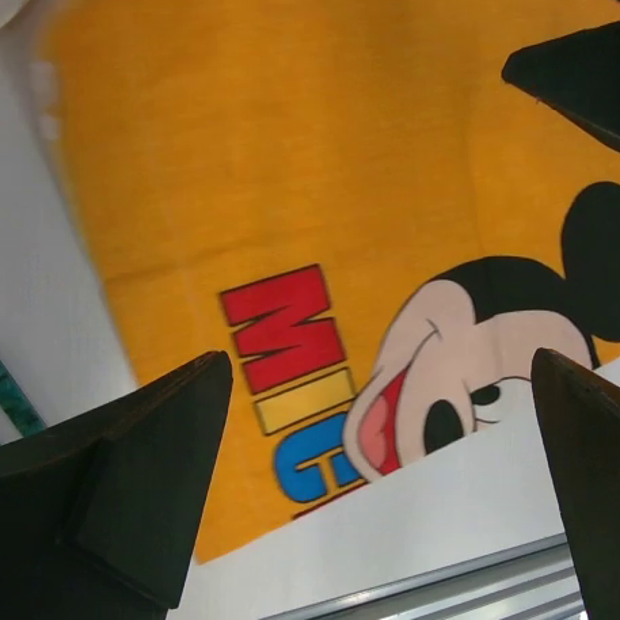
Q1. How far past the fingertips, in the pointing direction, is the orange cloth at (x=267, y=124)? Tell me briefly.
A1. Something like 23.2 cm.

Q2. Work out how far left or right the orange cloth is from the claw. Tell me briefly.
A2. From here, 7.5 cm to the left.

